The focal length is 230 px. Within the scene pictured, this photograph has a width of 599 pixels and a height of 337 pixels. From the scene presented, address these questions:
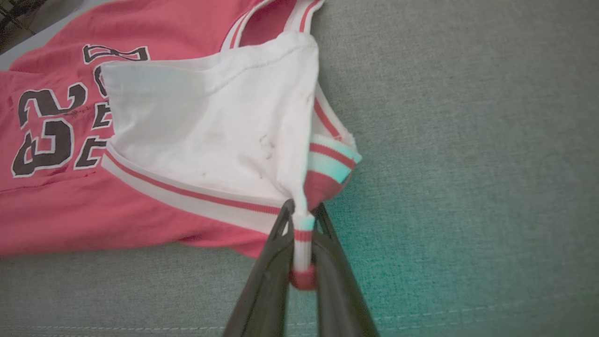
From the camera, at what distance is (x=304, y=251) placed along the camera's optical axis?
0.078 m

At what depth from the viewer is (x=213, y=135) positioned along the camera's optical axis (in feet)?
0.432

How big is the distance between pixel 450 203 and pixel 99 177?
203 millimetres

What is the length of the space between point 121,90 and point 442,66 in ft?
0.613

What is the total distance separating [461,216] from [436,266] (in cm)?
2.7

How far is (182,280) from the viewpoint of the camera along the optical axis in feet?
0.442

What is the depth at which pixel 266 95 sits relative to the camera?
0.124 metres

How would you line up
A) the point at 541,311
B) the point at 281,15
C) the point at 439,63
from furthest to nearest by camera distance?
the point at 281,15
the point at 439,63
the point at 541,311

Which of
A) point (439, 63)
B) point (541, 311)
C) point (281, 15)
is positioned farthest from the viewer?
point (281, 15)

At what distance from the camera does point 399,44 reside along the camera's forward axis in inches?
5.58

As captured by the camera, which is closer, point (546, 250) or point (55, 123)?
point (546, 250)

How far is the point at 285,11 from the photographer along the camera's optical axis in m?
0.163

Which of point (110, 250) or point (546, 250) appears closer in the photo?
point (546, 250)

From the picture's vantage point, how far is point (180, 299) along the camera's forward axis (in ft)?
0.438

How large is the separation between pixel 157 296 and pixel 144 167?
7.8cm

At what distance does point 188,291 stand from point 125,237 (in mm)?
48

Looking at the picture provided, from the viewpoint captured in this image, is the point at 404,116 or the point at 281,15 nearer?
the point at 404,116

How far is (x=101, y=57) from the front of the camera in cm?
18.6

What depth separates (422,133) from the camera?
0.123 metres

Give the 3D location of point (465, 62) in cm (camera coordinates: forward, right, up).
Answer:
(13.0, 9.6, 7.2)

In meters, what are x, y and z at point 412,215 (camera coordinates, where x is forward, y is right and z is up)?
(0.114, 0.056, -0.014)

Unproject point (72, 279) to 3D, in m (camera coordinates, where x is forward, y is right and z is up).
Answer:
(0.152, -0.158, -0.064)

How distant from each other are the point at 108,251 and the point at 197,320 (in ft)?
0.256
